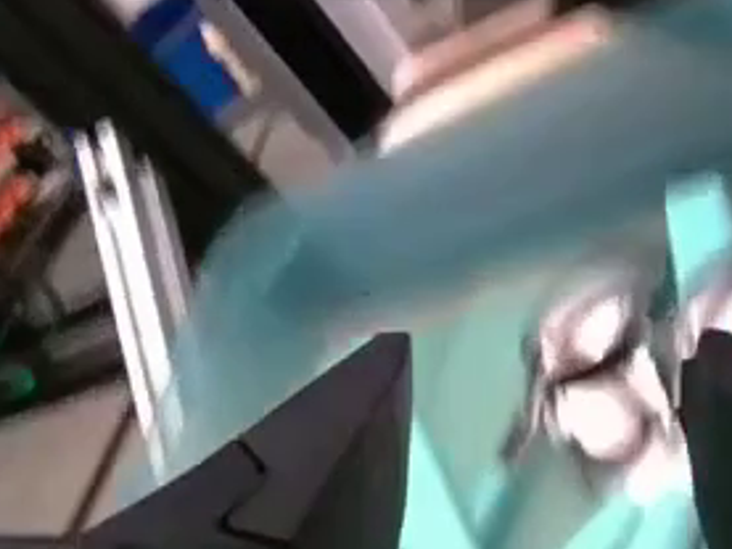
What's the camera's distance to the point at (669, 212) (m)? 0.234 m.
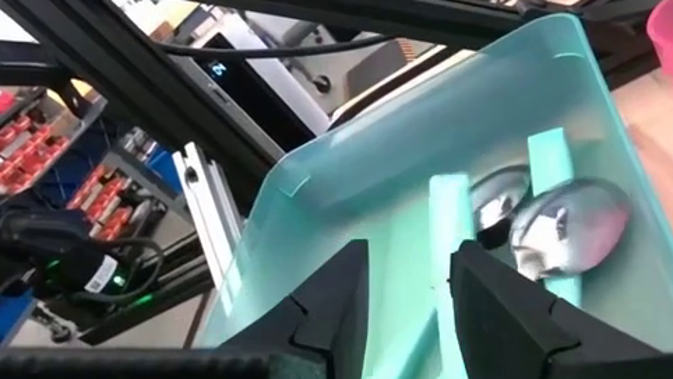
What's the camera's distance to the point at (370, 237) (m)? 0.285 m.
